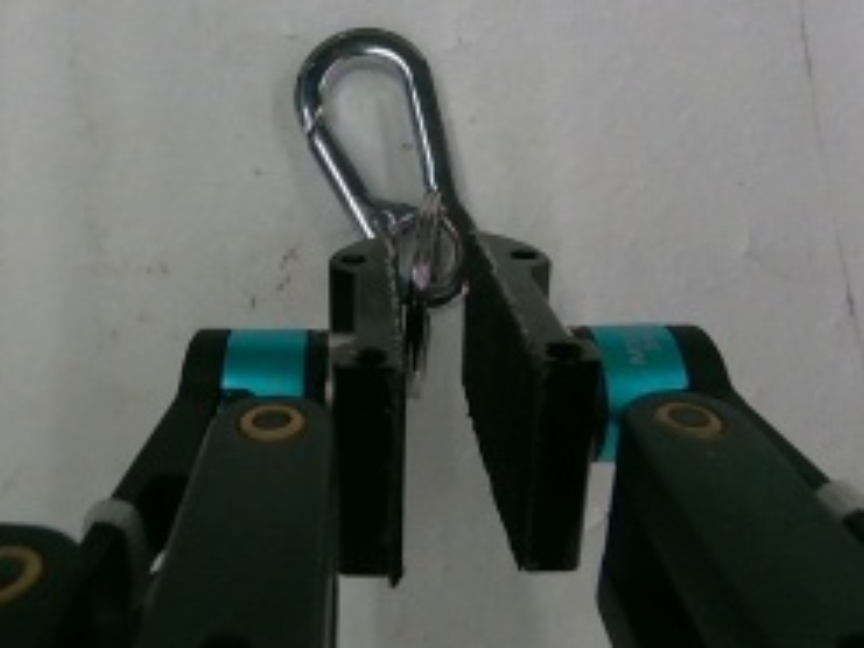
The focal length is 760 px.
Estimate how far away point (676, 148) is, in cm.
12.5
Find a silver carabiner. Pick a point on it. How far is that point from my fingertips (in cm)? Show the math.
Where the fingertips would meet: pixel (412, 316), depth ≈ 11.2 cm
Silver carabiner: pixel (386, 218), depth ≈ 11.8 cm
Ahead = object depth − fingertip depth = 11.8 − 11.2 = 0.6 cm
Right of the fingertips ≈ -0.4 cm
Down from the fingertips ≈ -1.5 cm
Total distance = √(ahead² + right² + down²) = √(0.6² + (-0.4)² + (-1.5)²) = 1.7 cm
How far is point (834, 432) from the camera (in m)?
0.117
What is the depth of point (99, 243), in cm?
13.1
